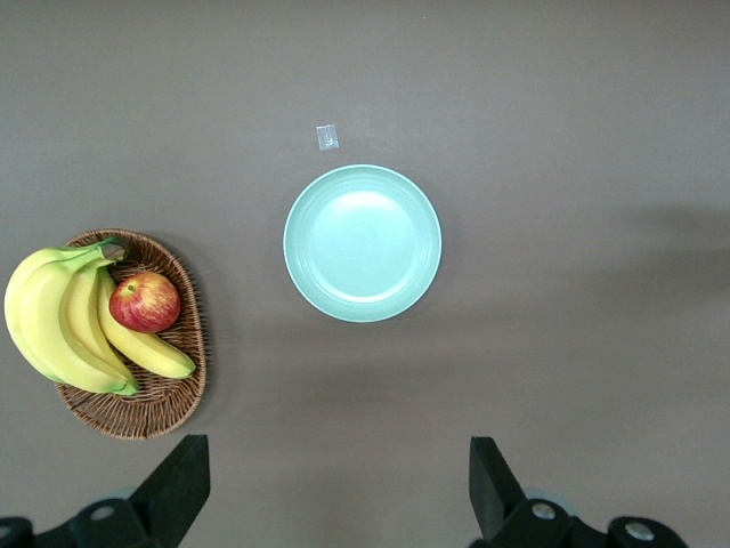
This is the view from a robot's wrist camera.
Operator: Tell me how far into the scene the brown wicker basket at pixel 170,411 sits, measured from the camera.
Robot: 59.2 cm
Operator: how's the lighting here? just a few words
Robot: fairly even, with soft shadows
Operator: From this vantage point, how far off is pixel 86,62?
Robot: 55.0 cm
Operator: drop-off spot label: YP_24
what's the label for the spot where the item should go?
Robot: the drop-off spot label is YP_24.
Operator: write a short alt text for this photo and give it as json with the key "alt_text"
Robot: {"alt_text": "top-down view of a wicker basket holding bananas and an apple beside a light teal plate on a gray surface, with black gripper fingers at the bottom edge"}
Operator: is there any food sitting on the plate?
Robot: no, the plate is empty.
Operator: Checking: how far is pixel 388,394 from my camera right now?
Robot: 60.2 cm
